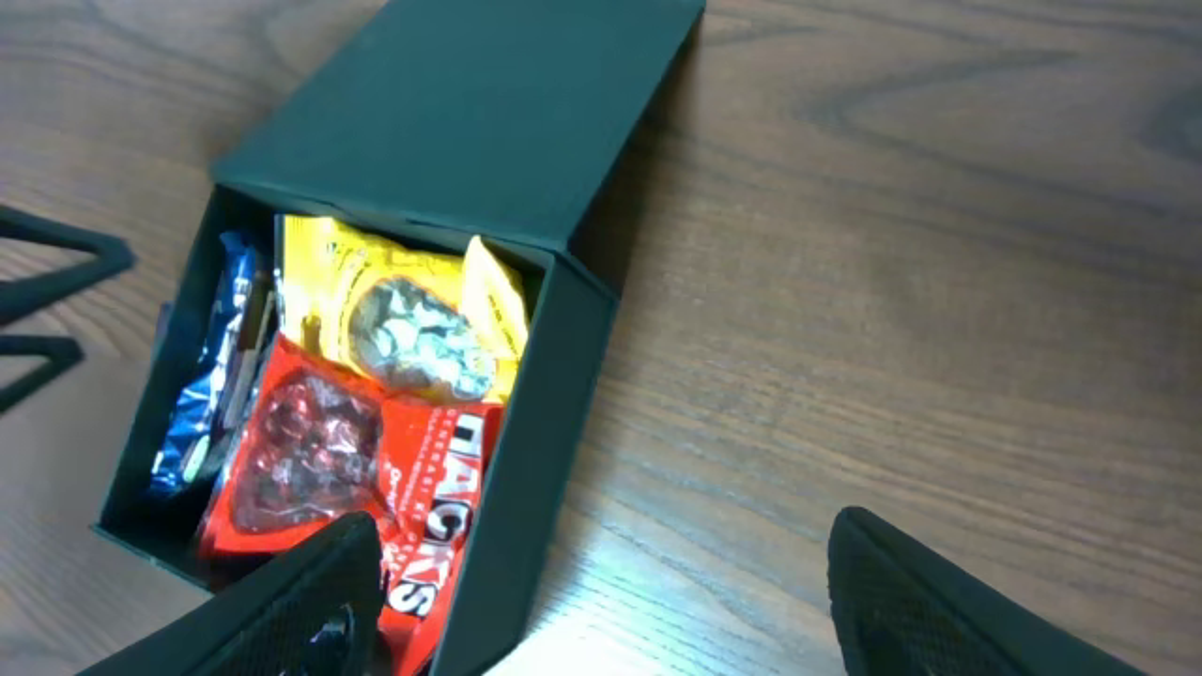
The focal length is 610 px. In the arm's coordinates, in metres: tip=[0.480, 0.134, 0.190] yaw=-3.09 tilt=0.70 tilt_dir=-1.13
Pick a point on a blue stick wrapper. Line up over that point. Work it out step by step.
Blue stick wrapper: pixel (194, 415)
Going straight down, the gripper lands at: (727, 498)
Offset right in the image: about -0.252 m
Offset up in the image: about 0.035 m
Image right, in the arm's axes = (cos(yaw), sin(yaw)) = (cos(-3.09), sin(-3.09)) = (-0.999, -0.052)
Image up, in the arm's axes = (-sin(yaw), cos(yaw)) = (0.052, -0.999)
Move = offset right * image right + offset up * image up = -0.252 * (-0.999, -0.052) + 0.035 * (0.052, -0.999) = (0.254, -0.022) m
Target = tip + move = (0.480, 0.134) + (0.254, -0.022) = (0.734, 0.112) m
Distance to move = sqrt(0.254^2 + (-0.022)^2) = 0.255 m
Already lined up (within 0.02 m)? 0.255 >= 0.02, so no
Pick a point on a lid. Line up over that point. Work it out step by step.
Lid: pixel (457, 128)
Going straight down, the gripper lands at: (727, 498)
Offset right in the image: about -0.118 m
Offset up in the image: about 0.173 m
Image right, in the arm's axes = (cos(yaw), sin(yaw)) = (cos(-3.09), sin(-3.09)) = (-0.999, -0.052)
Image up, in the arm's axes = (-sin(yaw), cos(yaw)) = (0.052, -0.999)
Move = offset right * image right + offset up * image up = -0.118 * (-0.999, -0.052) + 0.173 * (0.052, -0.999) = (0.127, -0.167) m
Target = tip + move = (0.480, 0.134) + (0.127, -0.167) = (0.607, -0.033) m
Distance to move = sqrt(0.127^2 + (-0.167)^2) = 0.210 m
Already lined up (within 0.02 m)? 0.210 >= 0.02, so no
